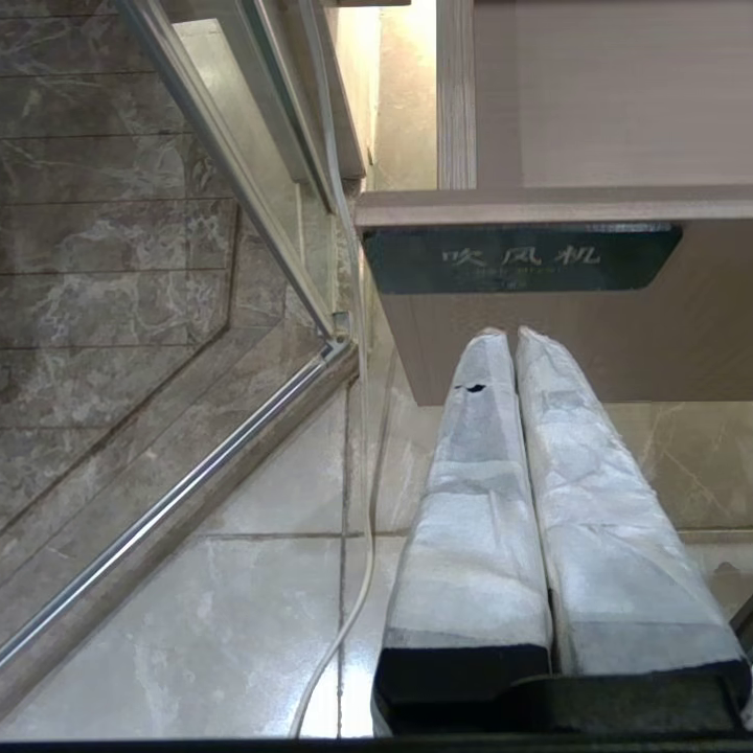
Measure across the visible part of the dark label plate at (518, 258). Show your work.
Physical size: about 9.5 cm
Opposite edges: (368, 261), (671, 255)
Apparent size = sqrt((671 - 368)^2 + (261 - 255)^2) = 303 px
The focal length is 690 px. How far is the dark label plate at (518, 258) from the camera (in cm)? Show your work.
Distance from the camera = focal length * physical size / apparent size = 690 * 9.5 / 303 = 21.6 cm
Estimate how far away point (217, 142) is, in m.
0.315
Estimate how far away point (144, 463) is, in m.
0.574
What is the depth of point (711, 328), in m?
0.262
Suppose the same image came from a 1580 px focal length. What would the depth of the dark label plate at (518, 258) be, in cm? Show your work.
Distance from the camera = focal length * physical size / apparent size = 1580 * 9.5 / 303 = 49.5 cm
